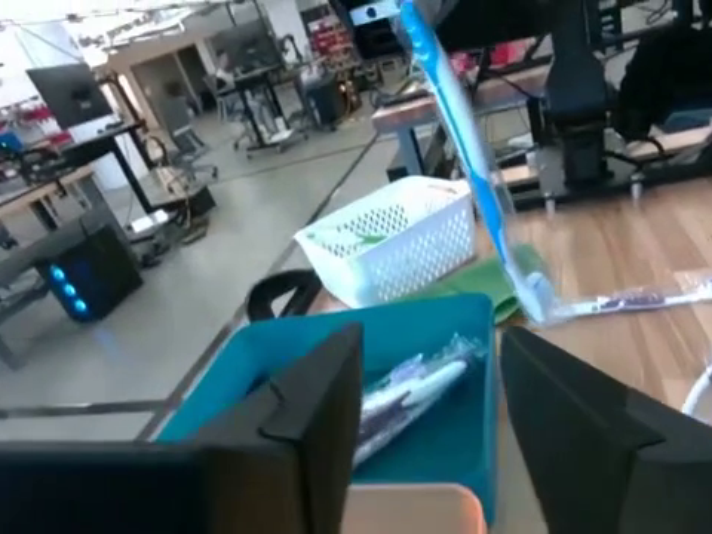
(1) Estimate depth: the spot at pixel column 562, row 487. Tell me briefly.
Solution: Somewhere near 0.074m.
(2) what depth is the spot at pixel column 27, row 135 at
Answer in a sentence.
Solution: It's about 4.030m away.
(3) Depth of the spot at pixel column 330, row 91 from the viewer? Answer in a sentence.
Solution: The depth is 6.000m.
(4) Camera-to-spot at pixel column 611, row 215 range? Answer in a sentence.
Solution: The spot at pixel column 611, row 215 sits about 0.570m away.
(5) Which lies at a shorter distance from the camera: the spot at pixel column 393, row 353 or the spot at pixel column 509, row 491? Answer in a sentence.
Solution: It looks like the spot at pixel column 509, row 491 is nearer.
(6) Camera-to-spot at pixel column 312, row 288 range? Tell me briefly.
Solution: Maybe 0.639m.
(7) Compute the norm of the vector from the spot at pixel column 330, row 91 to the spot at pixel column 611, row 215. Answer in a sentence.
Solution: I get 5.860m.
